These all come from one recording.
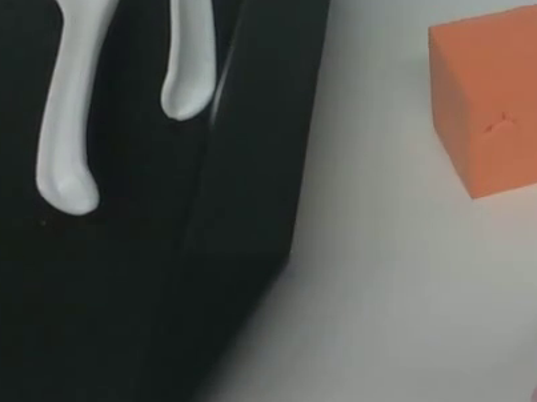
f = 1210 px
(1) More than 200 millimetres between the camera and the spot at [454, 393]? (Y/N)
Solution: Y
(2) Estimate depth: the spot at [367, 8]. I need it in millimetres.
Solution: 387
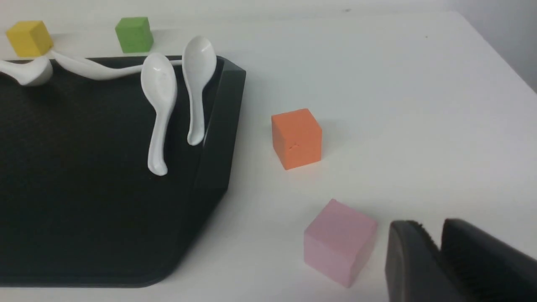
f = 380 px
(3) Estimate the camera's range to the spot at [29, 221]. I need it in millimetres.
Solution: 287
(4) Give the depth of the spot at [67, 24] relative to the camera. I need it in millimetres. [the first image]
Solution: 367
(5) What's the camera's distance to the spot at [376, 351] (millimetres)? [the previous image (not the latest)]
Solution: 284
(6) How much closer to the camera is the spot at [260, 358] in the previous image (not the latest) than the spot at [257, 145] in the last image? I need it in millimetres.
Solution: 58
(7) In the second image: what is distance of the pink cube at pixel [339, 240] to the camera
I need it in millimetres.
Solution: 223
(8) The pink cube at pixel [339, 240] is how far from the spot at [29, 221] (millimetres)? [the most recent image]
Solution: 230
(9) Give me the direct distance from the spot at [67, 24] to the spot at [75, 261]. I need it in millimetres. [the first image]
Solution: 88
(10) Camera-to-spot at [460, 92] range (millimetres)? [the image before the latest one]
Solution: 294
